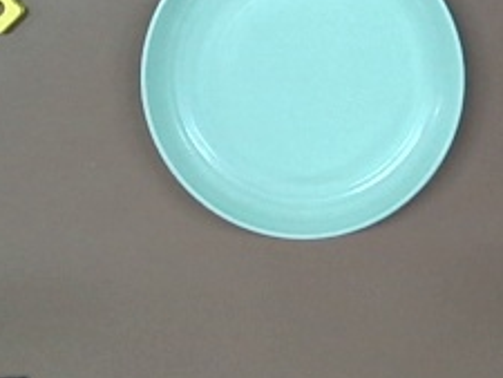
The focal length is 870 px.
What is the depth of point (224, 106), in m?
0.55
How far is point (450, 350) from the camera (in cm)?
58.1
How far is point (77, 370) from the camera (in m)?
0.59
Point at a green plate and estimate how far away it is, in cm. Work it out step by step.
Location: (305, 68)
Endpoints: (141, 79), (463, 79)
Apparent span = 463 - 141 = 322 px
True span ≈ 19.8 cm
Distance = focal length × true span / apparent span = 870 × 19.8 / 322 = 53.5 cm
